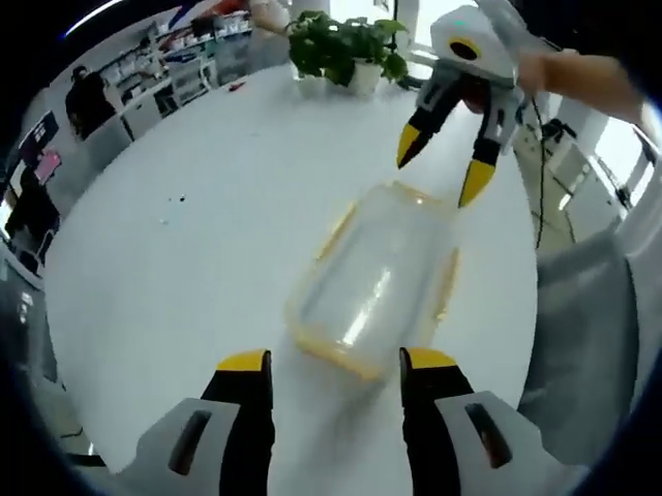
Measured from the camera, the surface at x=318, y=188 is 31.6 cm away.
As the crow flies, the round white desk at pixel x=207, y=206 to the yellow latches at pixel x=447, y=283 is 35.6 cm.
As the crow flies, the surface at x=464, y=235 to the surface at x=360, y=62 is 53.2 cm.
The depth of the yellow latches at pixel x=447, y=283 is 24.4 cm.
